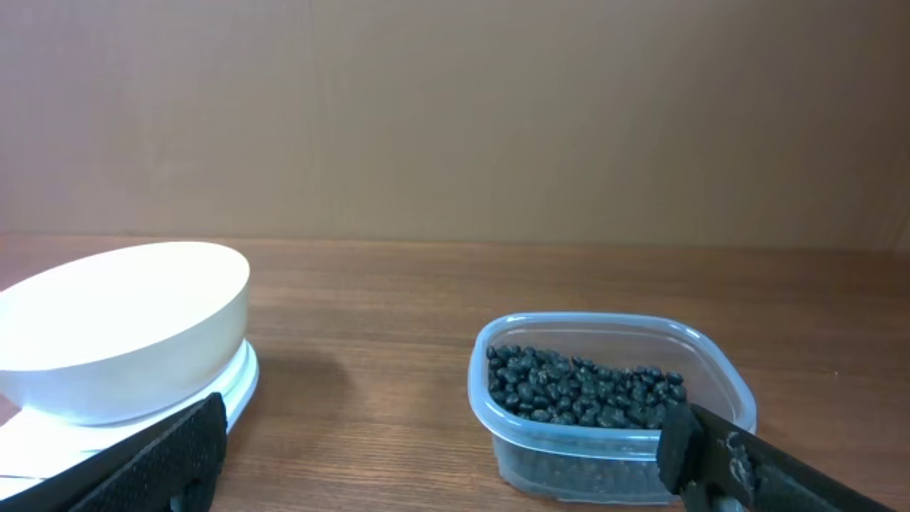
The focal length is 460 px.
How far the fingers are from the bowl @ (124, 322) in metres? Return JSON. -> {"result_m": 0.390}
